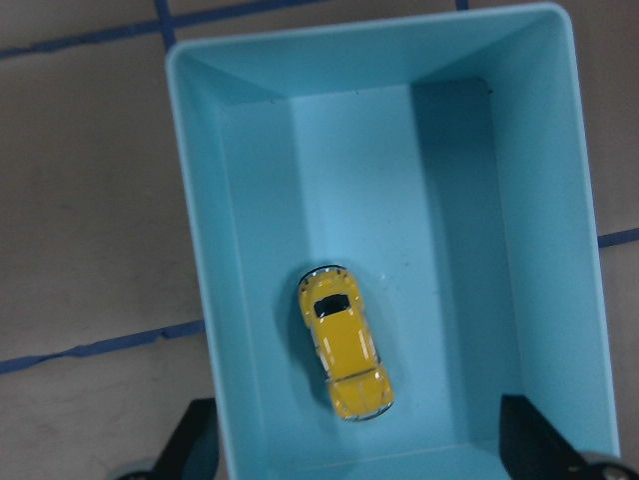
1. What's the overall length of the yellow beetle car located at x=344, y=340? Reply in plain English.
The object referred to as the yellow beetle car located at x=344, y=340 is roughly 11.9 cm long.
2. Would the yellow beetle car located at x=344, y=340 make it through a 2 cm-wide passage?
no
3. Compare the depth of the light blue bin located at x=193, y=200 and the yellow beetle car located at x=344, y=340; which is closer to the camera? Reply in plain English.
Comparing the light blue bin located at x=193, y=200 and the yellow beetle car located at x=344, y=340, the smaller distance from the camera belongs to the light blue bin.
4. how far the light blue bin located at x=193, y=200 from the yellow beetle car located at x=344, y=340
Reply in plain English.
A string stretched from the light blue bin located at x=193, y=200 to the yellow beetle car located at x=344, y=340 would measure 14.8 cm.
